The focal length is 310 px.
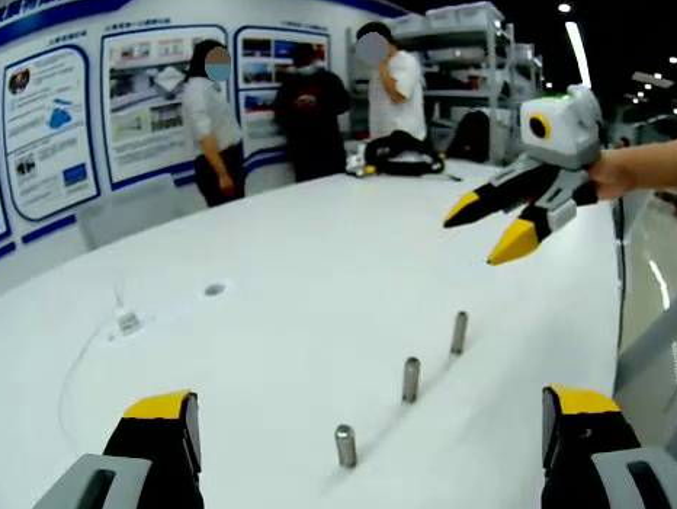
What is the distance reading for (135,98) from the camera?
4.950 ft

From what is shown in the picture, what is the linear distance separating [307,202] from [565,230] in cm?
79.3

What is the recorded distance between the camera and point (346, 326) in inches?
16.18

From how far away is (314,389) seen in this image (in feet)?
1.035

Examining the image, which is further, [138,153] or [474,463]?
[138,153]

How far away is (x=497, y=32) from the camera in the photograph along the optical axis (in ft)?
5.523

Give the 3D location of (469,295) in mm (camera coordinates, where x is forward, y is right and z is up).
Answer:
(447, 205, -66)

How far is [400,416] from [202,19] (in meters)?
2.483

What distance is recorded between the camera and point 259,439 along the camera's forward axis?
255mm

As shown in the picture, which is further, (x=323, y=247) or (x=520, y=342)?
(x=323, y=247)

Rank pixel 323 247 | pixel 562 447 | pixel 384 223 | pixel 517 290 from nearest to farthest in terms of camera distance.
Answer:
1. pixel 562 447
2. pixel 517 290
3. pixel 323 247
4. pixel 384 223

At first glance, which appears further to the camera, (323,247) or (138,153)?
(138,153)

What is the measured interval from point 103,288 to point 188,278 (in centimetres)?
23.1

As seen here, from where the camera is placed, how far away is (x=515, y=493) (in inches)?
6.61

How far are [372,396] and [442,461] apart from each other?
0.105 metres

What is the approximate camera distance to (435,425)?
0.255 metres

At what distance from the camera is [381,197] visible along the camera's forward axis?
39.63 inches

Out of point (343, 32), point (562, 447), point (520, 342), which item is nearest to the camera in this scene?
point (562, 447)

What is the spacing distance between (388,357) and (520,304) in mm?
232

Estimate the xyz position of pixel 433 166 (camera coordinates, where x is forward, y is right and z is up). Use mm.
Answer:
(1262, 412, 386)

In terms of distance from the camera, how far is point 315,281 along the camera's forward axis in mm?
530

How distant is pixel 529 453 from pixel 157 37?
2490mm

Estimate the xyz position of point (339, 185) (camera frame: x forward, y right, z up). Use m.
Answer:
(1.200, 0.001, 0.273)
